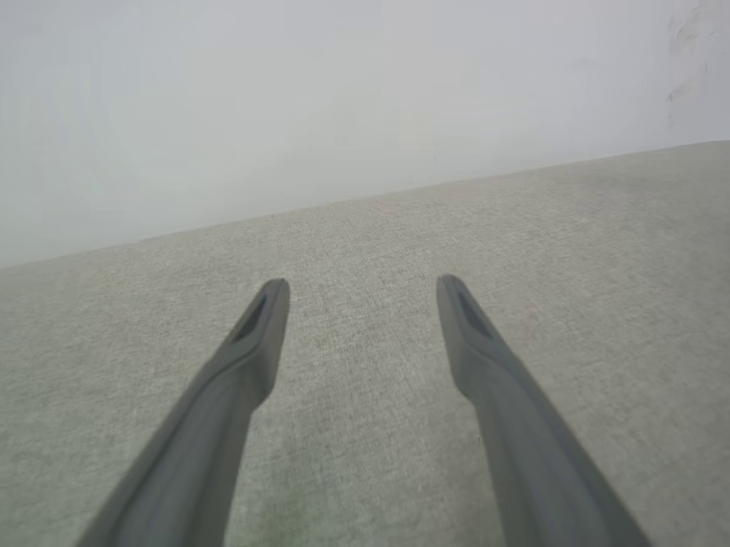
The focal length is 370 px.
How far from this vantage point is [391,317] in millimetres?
179

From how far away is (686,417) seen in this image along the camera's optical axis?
0.403 ft

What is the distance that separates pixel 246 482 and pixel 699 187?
1.239 ft

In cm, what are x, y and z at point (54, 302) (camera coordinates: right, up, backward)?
(-18.8, -1.8, -22.6)

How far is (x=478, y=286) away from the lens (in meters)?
0.19

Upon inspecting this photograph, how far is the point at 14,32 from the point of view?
0.34 metres

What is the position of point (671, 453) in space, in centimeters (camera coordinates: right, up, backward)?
(10.0, -5.9, -11.4)

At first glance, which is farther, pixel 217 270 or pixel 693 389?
pixel 217 270

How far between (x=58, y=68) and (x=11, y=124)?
7.9 cm

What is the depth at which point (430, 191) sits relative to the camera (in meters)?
0.34

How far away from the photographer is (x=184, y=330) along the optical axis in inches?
7.36

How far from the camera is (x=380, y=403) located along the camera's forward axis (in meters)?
0.14

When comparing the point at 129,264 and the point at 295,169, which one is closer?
the point at 129,264

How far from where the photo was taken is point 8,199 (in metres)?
0.41

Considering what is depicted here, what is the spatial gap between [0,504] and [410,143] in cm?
48.4

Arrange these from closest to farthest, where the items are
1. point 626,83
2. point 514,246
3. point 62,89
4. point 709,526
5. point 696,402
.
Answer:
point 709,526
point 696,402
point 514,246
point 62,89
point 626,83

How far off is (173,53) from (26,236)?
0.28m

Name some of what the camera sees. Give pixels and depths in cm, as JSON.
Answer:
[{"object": "pale wall", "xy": [276, 99], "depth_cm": 42.5}]
